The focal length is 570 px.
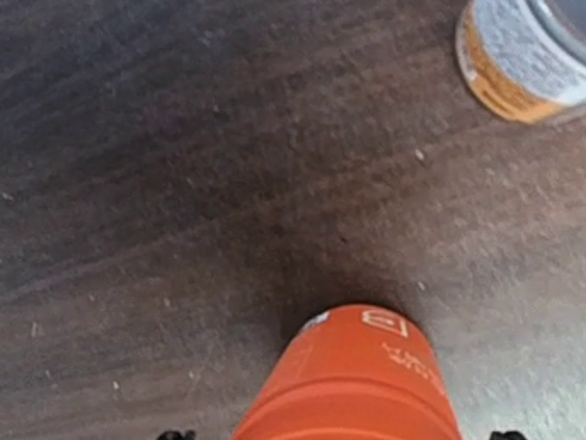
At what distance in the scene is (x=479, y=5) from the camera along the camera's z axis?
138 millimetres

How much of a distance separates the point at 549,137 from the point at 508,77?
0.05m

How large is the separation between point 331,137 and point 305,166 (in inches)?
0.51

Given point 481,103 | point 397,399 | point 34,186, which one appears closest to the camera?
point 397,399

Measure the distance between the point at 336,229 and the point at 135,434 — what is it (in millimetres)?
111

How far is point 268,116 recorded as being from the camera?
0.635 ft

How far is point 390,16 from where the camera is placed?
0.19m

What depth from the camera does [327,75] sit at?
0.623ft

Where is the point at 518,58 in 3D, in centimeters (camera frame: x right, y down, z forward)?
(5.3, -3.7, 12.3)

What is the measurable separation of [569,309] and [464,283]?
4.0cm

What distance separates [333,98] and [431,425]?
124 millimetres

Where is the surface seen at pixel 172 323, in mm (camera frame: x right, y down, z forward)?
(-43, 37, 202)

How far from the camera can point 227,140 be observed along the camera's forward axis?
0.20 meters

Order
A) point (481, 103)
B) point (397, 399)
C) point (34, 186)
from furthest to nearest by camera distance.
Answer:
point (34, 186) > point (481, 103) > point (397, 399)

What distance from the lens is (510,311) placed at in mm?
186

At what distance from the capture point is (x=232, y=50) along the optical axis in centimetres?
19.4

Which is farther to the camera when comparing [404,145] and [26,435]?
[26,435]

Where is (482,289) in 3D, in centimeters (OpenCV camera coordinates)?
(6.4, 2.4, 18.7)

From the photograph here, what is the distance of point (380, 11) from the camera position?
18.6 cm

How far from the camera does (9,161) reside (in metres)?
0.21

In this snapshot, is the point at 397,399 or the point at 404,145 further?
the point at 404,145

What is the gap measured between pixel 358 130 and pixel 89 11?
0.11 meters

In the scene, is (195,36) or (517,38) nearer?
(517,38)
